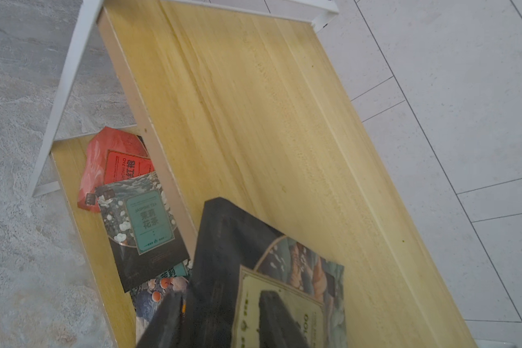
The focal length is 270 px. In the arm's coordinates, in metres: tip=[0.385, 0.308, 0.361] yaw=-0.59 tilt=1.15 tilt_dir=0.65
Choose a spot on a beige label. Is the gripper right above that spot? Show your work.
Beige label: pixel (304, 308)
Spot straight below the gripper: (221, 303)
Error right in the image ≈ 0.033 m
Error up in the image ≈ -0.001 m
Image right, in the arm's axes = (cos(yaw), sin(yaw)) = (cos(-0.59), sin(-0.59)) = (0.831, -0.556)
Image up, in the arm's axes = (-sin(yaw), cos(yaw)) = (0.556, 0.831)
Move = error right × image right + error up × image up = 0.033 × (0.831, -0.556) + (-0.001) × (0.556, 0.831) = (0.027, -0.019) m
New position = tip + move = (0.385, 0.308) + (0.027, -0.019) = (0.412, 0.289) m
Length of the move = √(0.027² + (-0.019)²) = 0.033 m
Lined up (within 0.02 m)? 0.033 ≥ 0.02, so no
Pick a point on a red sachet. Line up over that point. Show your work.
Red sachet: pixel (114, 139)
Spot straight below the gripper: (221, 303)
Error right in the image ≈ -0.018 m
Error up in the image ≈ 0.147 m
Image right, in the arm's axes = (cos(yaw), sin(yaw)) = (cos(-0.59), sin(-0.59)) = (0.831, -0.556)
Image up, in the arm's axes = (-sin(yaw), cos(yaw)) = (0.556, 0.831)
Move = error right × image right + error up × image up = -0.018 × (0.831, -0.556) + 0.147 × (0.556, 0.831) = (0.067, 0.132) m
New position = tip + move = (0.385, 0.308) + (0.067, 0.132) = (0.452, 0.440) m
Length of the move = √(0.067² + 0.132²) = 0.148 m
Already lined up (within 0.02 m)? 0.148 ≥ 0.02, so no
